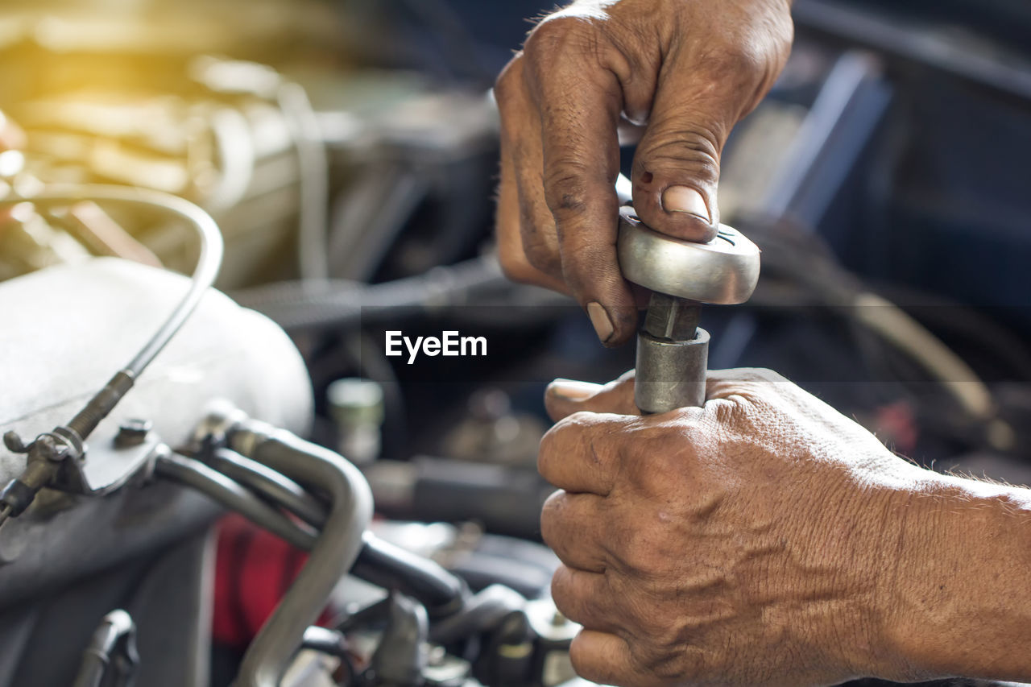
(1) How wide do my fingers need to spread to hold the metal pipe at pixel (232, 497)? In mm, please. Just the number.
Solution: 10
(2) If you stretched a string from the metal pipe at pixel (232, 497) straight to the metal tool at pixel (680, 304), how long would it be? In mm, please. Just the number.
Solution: 191
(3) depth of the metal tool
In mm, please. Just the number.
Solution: 493
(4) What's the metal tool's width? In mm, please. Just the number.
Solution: 46
